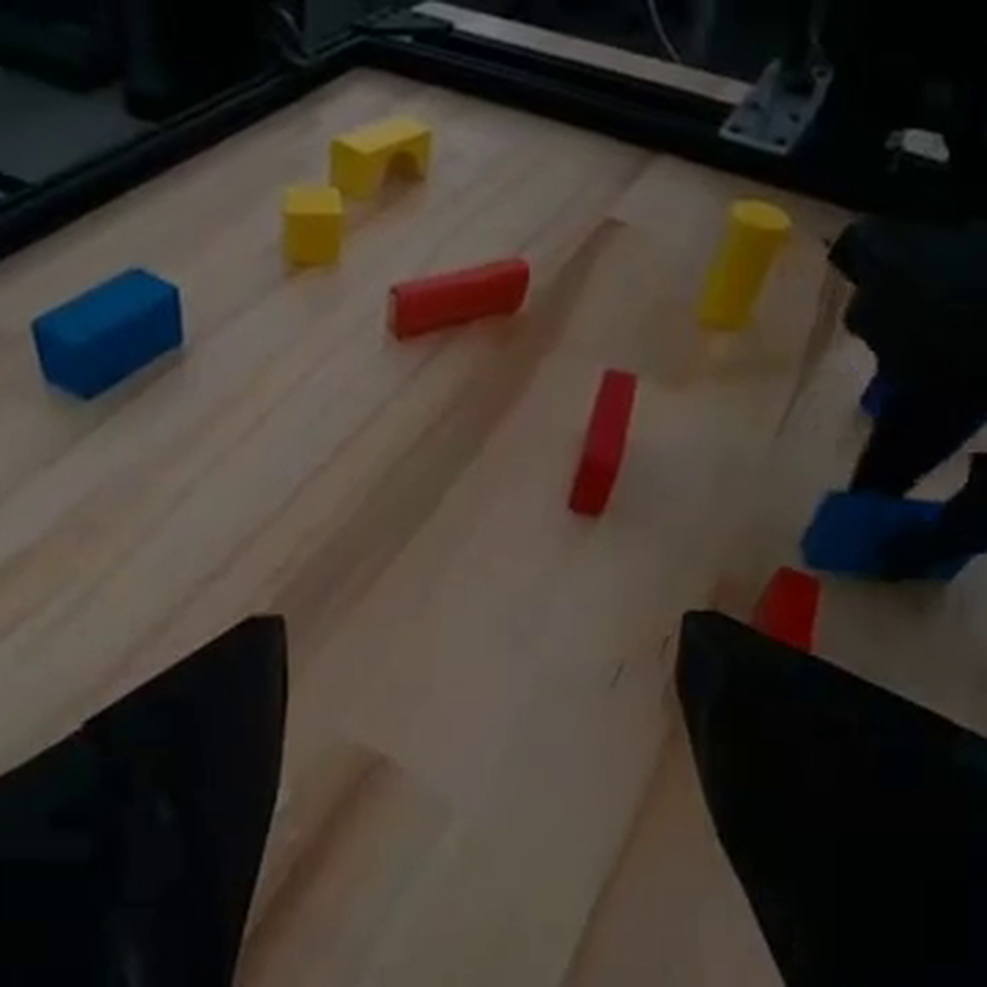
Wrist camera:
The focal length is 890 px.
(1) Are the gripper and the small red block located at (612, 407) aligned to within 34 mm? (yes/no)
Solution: no
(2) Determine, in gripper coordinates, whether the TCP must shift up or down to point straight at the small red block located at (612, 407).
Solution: For pointing at the small red block located at (612, 407), the required vertical shift in the gripper frame is down.
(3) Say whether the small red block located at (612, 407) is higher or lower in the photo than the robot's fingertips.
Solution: In the photo, the small red block located at (612, 407) appears higher than the robot's fingertips.
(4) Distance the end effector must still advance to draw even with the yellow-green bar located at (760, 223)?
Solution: 36.0 cm in the pointing direction.
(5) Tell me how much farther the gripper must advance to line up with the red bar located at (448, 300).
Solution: Estimated 35.1 cm.
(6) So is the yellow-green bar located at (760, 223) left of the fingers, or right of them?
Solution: Confirmed: right.
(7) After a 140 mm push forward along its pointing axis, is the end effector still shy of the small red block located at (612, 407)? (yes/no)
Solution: yes
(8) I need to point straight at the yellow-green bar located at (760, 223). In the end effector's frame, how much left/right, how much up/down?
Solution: It's 16.4 cm to the right and 3.6 cm up in the gripper's frame.
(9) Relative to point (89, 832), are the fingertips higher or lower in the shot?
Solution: The fingertips are higher in the shot.
